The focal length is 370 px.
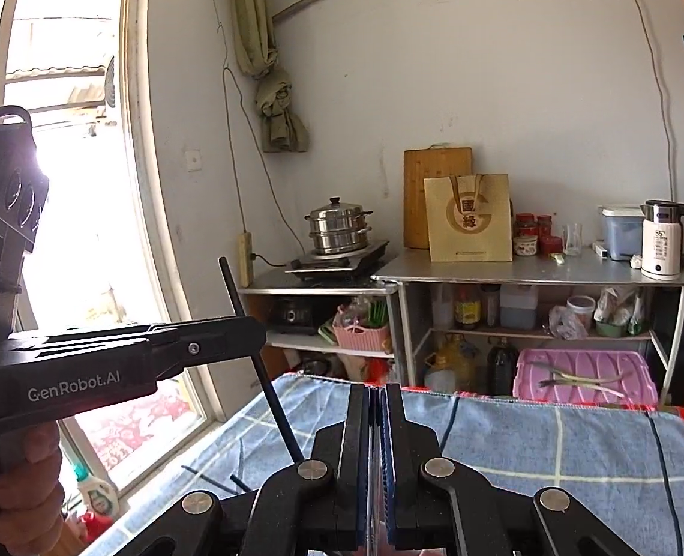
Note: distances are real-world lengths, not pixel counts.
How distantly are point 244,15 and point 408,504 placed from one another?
193.6 centimetres

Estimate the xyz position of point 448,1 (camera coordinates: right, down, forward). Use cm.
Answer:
(44.1, -125.1, 126.1)

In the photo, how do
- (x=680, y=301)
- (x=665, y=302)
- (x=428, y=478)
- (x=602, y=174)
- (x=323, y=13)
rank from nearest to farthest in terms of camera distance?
(x=428, y=478) < (x=680, y=301) < (x=665, y=302) < (x=602, y=174) < (x=323, y=13)

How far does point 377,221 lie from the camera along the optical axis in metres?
1.740

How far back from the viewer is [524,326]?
4.572 feet

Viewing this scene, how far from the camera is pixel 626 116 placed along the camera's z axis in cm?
106.0

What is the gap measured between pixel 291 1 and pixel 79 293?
11.334ft

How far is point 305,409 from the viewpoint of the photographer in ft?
2.061

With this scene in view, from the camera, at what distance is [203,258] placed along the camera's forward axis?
1452 millimetres

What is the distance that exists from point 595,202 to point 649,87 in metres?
0.593

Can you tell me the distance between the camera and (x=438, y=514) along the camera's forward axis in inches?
2.55

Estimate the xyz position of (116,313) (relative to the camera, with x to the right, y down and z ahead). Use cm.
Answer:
(-259.4, 35.5, 366.0)

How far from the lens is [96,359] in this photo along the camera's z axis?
0.088 metres

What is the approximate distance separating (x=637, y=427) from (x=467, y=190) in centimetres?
101.1

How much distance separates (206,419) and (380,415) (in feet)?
5.591

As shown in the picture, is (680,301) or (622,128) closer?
(680,301)

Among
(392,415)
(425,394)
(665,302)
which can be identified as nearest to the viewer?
(392,415)

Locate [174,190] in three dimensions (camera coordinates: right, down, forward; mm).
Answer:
(-663, -352, 1325)

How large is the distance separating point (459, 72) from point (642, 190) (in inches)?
36.17

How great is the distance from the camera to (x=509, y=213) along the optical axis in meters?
1.209

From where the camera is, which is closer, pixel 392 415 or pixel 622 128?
pixel 392 415

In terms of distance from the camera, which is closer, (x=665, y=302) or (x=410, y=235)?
(x=665, y=302)

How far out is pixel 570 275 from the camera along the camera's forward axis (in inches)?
40.43
